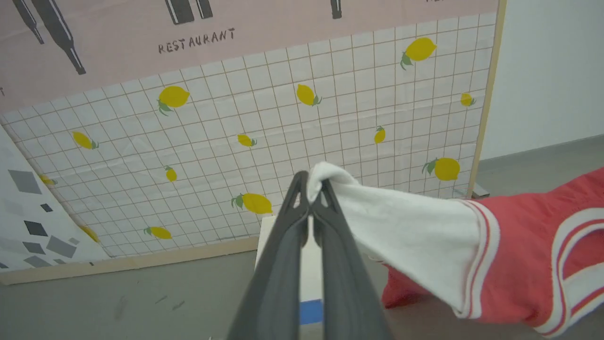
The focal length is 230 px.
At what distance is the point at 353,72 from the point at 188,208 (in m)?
0.57

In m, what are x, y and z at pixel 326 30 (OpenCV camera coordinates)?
(0.054, -0.267, 0.466)

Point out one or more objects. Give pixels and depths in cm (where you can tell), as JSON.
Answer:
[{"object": "lemon-print panel", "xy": [264, 117], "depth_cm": 54.7}, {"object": "garment", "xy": [518, 246]}]

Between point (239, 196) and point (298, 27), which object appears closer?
point (298, 27)

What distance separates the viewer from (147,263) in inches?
30.01

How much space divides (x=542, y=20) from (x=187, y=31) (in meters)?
0.95

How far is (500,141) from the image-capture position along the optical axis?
2.636 feet

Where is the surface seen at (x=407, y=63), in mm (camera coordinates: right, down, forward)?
(236, -217, 503)

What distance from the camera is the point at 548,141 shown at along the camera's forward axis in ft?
2.67

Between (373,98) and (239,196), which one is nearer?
(373,98)

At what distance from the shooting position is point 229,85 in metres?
0.51

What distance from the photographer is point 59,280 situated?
79.1 cm

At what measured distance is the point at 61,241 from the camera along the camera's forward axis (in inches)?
27.55

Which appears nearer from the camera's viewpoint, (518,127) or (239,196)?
(239,196)

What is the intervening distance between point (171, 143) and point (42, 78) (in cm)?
29.7

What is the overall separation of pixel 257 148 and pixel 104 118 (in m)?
0.36

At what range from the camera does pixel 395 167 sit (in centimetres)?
63.0

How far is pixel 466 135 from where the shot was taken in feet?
1.94
